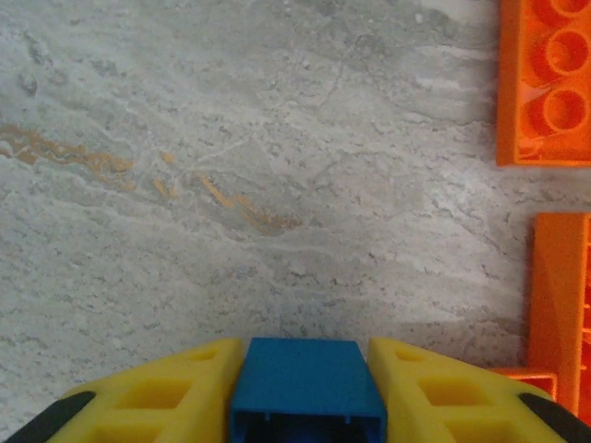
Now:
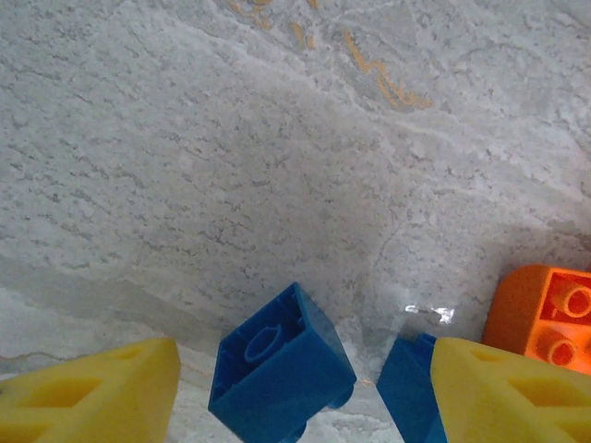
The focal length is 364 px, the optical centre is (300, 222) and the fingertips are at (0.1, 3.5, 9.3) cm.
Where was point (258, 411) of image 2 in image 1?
out of view
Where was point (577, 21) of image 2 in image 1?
[428, 117]
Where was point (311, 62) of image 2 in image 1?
[177, 209]
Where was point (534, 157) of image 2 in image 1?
[422, 251]
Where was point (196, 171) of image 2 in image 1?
[91, 325]
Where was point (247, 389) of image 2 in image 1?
out of view
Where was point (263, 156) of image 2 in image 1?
[149, 301]
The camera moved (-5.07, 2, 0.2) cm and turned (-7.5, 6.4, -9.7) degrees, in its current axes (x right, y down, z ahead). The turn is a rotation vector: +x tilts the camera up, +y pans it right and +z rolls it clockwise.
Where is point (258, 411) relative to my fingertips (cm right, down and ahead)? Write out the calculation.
Same point in image 1: out of view, so can't triangulate
Depth: about 8.7 cm
Right of the camera = (x - centre x) * depth / focal length = (258 - 300) * 8.7 / 364 = -1.0 cm
Down from the camera = (y - centre y) * depth / focal length = (411 - 222) * 8.7 / 364 = 4.5 cm
From the fingertips = (right, down, depth) - fingertips = (-1.0, 4.5, 8.7) - (0.1, 3.5, 9.3) = (-1.1, 1.0, -0.6) cm
Is that point where the fingertips would close? yes
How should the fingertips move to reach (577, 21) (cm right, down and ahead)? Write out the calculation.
Same point in image 1: (428, 117)
Lens distortion: small
Corrected for the turn = (428, 117) rotated by (7.5, -6.4, 9.7) degrees = (408, 88)
Shift in x = 408 - 577 = -169 px
Pixels from centre = 408 - 300 = 108 px
Depth = (focal length * move right - pixels from centre * move ahead) / shift = (364 * (-5.07) - 108 * 0.2) / (-169) = (-1845.48 - 21.6) / (-169) = -1867.08 / (-169) = 11.0 cm
Right of the camera: about 8.5 cm
Down from the camera: about -6.1 cm
From the fingertips = (right, down, depth) - fingertips = (8.5, -6.1, 11.0) - (0.1, 3.5, 9.3) = (8.4, -9.6, 1.7) cm
Is that point where the fingertips would close? no
